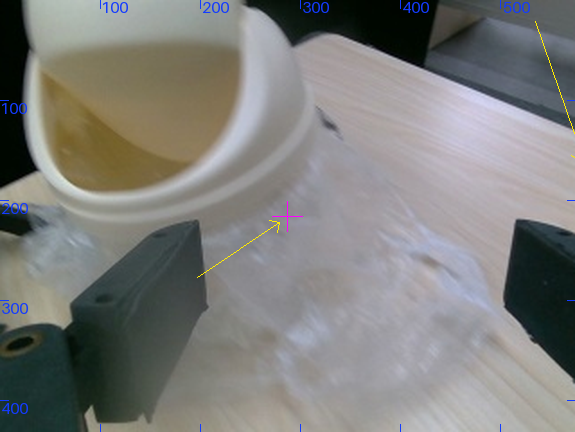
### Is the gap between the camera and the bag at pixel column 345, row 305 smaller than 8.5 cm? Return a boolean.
False

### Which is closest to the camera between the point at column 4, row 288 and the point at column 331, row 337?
point at column 331, row 337

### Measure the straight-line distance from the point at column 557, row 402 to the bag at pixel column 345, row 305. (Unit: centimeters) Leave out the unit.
13.1

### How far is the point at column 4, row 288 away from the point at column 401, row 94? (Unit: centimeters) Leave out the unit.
40.8

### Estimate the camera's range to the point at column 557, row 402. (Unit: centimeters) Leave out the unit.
20.4

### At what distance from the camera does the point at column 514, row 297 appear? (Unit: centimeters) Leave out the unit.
9.0

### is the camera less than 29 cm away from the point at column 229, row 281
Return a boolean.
True

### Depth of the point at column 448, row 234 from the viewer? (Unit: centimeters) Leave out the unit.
28.8

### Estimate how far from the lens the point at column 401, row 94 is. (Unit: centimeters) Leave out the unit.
42.0

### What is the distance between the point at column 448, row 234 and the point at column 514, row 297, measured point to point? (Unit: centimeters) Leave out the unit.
21.0

